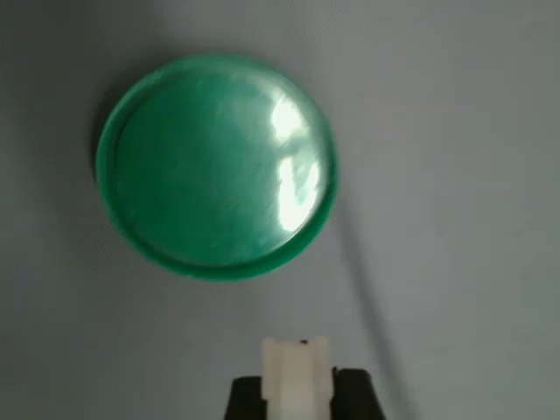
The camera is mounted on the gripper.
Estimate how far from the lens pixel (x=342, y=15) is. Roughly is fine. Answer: About 7 in
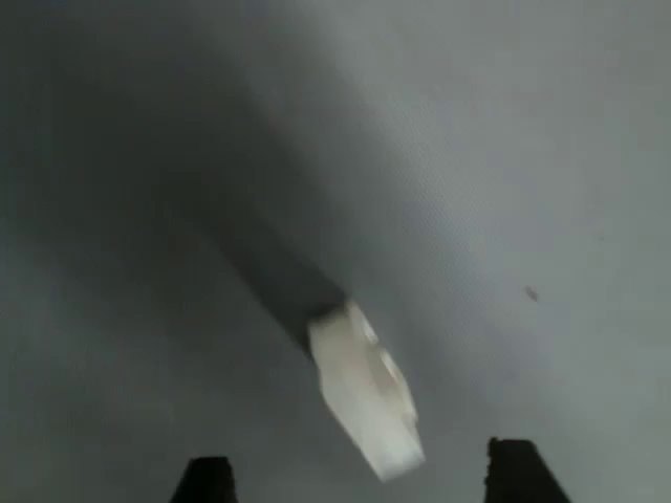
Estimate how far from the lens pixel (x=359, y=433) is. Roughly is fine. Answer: About 5 in
